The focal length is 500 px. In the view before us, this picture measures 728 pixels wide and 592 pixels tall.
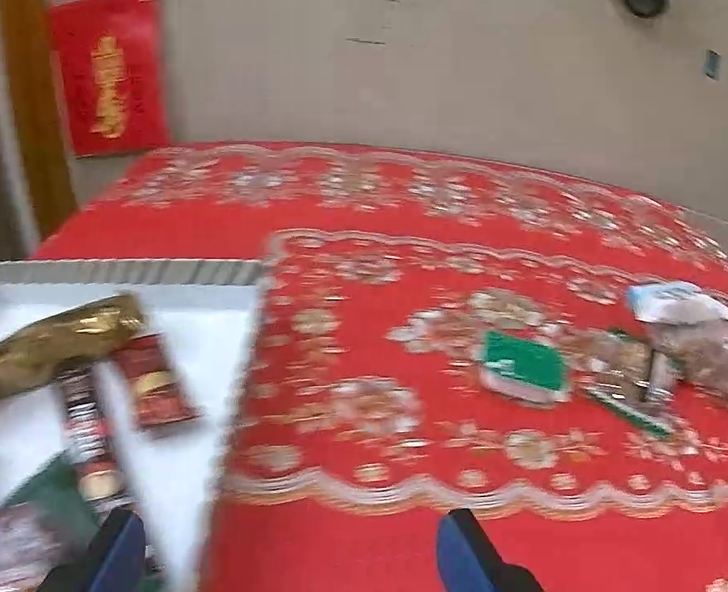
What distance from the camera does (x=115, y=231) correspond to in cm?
41.5

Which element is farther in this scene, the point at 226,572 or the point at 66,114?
the point at 66,114

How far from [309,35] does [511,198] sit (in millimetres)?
341

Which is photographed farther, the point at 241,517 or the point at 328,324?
the point at 328,324

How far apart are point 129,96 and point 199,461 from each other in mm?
617

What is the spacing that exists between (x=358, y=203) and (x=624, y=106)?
493 mm

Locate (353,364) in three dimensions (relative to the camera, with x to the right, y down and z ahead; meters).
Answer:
(-0.006, 0.039, 0.286)

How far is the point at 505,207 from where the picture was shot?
21.47 inches

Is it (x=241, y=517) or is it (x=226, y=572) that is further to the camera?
(x=241, y=517)

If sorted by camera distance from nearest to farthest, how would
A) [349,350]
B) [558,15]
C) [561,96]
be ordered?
[349,350] < [558,15] < [561,96]

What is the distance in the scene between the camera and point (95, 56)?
0.597 meters

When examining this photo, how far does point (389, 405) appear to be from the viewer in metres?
0.260

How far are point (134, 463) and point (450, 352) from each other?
0.637ft

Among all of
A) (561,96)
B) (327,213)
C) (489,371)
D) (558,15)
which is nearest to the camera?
(489,371)

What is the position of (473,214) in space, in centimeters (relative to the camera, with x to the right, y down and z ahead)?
(11.5, -8.7, 51.2)

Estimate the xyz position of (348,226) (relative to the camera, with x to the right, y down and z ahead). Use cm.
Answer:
(-1.3, -6.3, 44.8)

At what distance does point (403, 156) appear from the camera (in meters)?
0.664

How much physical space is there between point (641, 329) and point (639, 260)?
152mm

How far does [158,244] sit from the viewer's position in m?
0.396

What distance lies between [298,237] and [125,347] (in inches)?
7.62

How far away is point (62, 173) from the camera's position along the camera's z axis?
66.6 cm

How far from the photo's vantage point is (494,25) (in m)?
0.612

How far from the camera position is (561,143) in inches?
27.51
